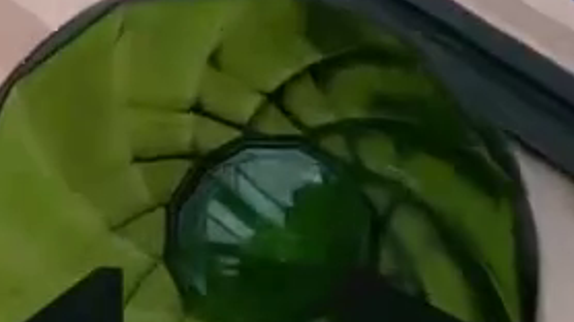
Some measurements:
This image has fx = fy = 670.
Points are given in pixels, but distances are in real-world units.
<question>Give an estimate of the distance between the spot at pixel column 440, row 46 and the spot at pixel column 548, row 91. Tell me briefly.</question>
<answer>Somewhere around 0.030 meters.</answer>
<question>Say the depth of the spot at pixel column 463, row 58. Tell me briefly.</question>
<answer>0.198 meters from the camera.</answer>
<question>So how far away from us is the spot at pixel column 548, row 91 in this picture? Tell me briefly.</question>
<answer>Maybe 0.194 meters.</answer>
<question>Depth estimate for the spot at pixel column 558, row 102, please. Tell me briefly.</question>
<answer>Looks like 0.194 meters.</answer>
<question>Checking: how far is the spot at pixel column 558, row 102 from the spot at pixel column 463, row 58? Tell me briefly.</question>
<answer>It comes to 0.027 meters.</answer>
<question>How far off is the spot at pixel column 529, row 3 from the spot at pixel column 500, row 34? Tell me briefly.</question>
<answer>Best guess: 0.018 meters.</answer>
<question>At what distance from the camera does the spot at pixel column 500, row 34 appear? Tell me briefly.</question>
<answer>Looks like 0.196 meters.</answer>
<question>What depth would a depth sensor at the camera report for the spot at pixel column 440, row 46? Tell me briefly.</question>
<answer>It's 0.199 meters away.</answer>
